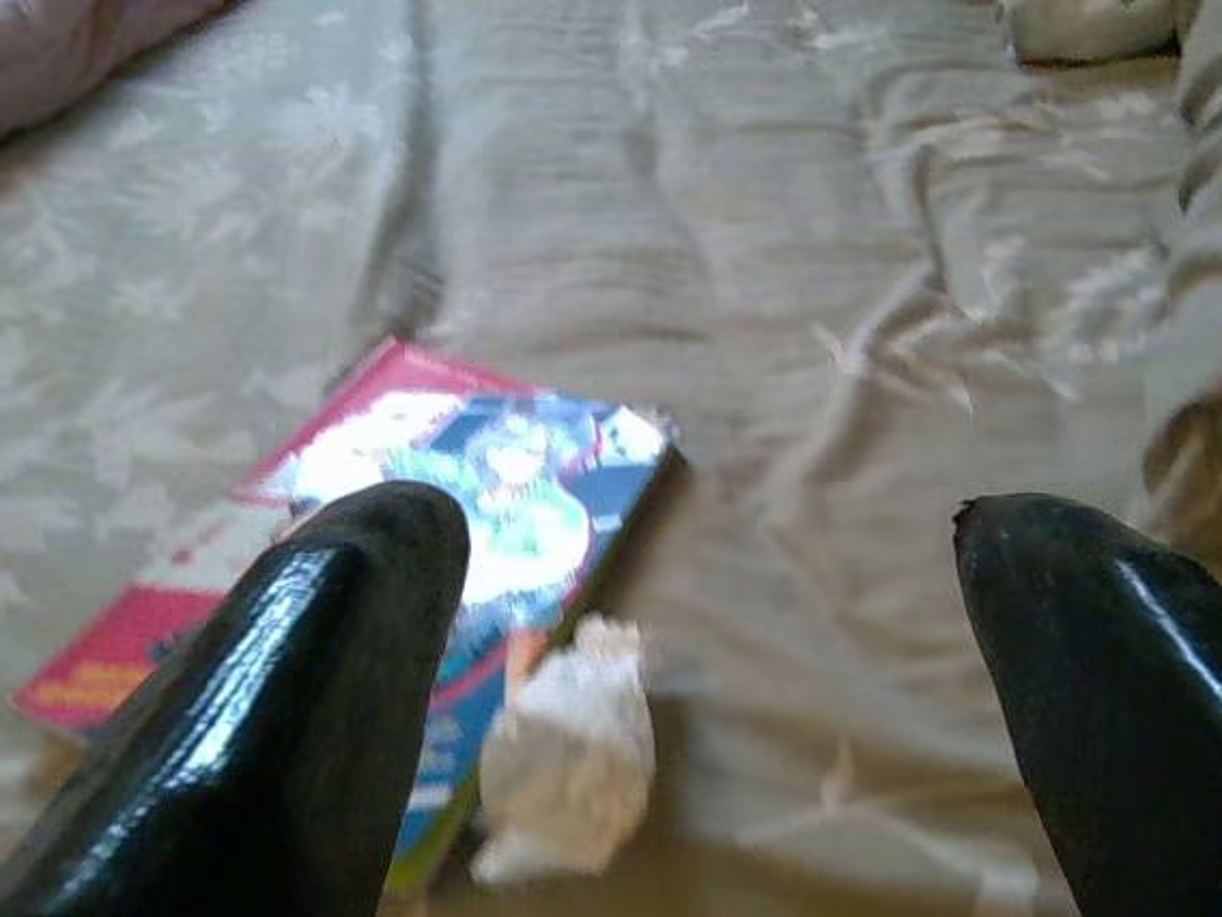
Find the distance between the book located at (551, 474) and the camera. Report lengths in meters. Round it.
0.31 m
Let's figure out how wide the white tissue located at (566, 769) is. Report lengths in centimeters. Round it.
4 cm
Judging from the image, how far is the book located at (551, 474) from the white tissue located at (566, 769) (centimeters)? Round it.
12 cm
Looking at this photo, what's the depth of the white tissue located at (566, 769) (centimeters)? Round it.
21 cm
